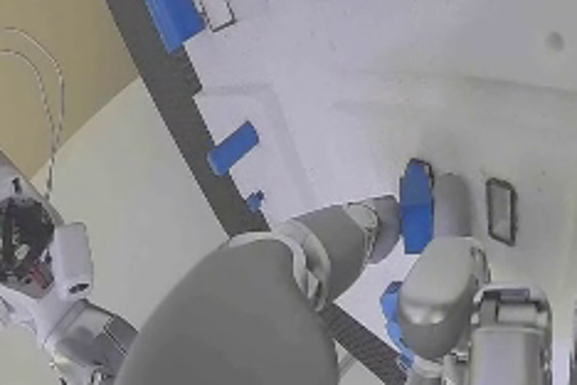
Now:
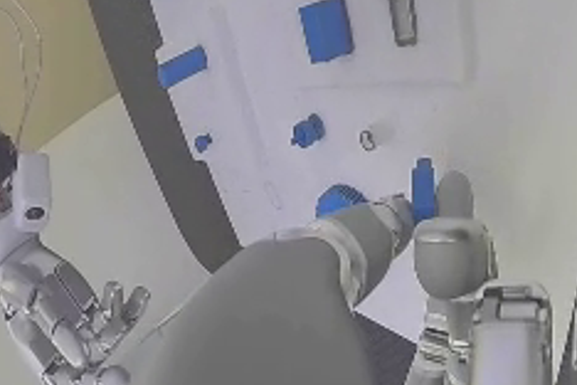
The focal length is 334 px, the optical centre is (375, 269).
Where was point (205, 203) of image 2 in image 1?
[253, 221]
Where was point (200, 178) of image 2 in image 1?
[247, 202]
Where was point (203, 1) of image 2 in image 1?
[247, 68]
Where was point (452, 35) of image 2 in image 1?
[546, 241]
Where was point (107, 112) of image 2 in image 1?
[134, 92]
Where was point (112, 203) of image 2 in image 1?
[146, 181]
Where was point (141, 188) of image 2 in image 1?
[174, 163]
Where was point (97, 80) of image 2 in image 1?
[122, 61]
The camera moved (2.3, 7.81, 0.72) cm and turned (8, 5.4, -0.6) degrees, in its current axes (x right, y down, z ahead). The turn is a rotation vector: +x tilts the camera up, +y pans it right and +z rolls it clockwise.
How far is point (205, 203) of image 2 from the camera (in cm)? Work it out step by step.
Match in image 1: (253, 221)
Lens distortion: too large to triangulate
Depth by eye ≈ 41.6 cm
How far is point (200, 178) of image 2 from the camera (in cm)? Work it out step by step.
Match in image 1: (247, 202)
Lens distortion: too large to triangulate
Depth by eye ≈ 38.5 cm
